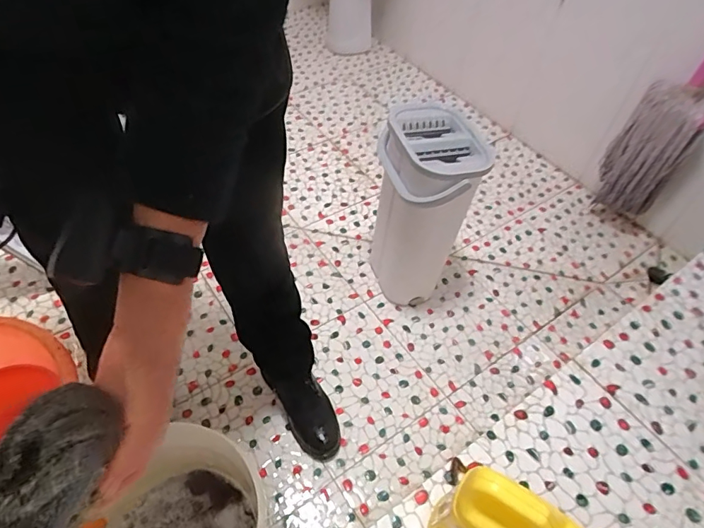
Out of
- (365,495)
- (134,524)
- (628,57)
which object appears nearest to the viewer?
(134,524)

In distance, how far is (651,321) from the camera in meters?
0.93

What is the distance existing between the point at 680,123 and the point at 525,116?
59.5 centimetres

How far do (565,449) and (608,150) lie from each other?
0.91m

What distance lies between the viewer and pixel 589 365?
2.780ft

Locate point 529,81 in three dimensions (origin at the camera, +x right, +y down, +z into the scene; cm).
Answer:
(59.3, -61.2, 155.8)

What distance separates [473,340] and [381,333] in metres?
0.22

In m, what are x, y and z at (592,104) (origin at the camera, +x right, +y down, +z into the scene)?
(0.688, -0.455, 1.330)

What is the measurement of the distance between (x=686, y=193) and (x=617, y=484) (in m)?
0.88

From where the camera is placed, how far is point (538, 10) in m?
1.33

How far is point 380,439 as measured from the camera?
3.080ft

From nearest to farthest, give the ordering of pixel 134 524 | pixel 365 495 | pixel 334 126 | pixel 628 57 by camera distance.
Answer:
1. pixel 134 524
2. pixel 365 495
3. pixel 628 57
4. pixel 334 126

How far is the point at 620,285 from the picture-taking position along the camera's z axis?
1.27 metres

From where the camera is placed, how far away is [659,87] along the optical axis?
1.07 metres

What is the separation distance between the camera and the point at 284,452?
0.91m

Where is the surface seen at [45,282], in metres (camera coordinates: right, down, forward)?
(-0.729, 0.044, 1.090)

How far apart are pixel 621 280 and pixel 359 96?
1.07 metres

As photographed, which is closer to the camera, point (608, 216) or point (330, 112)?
point (608, 216)

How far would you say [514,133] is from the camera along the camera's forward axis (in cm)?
163.6

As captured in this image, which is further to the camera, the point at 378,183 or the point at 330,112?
the point at 330,112

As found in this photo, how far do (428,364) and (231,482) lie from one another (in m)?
0.49

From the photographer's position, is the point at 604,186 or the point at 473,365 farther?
the point at 604,186

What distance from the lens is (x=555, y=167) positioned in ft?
4.96
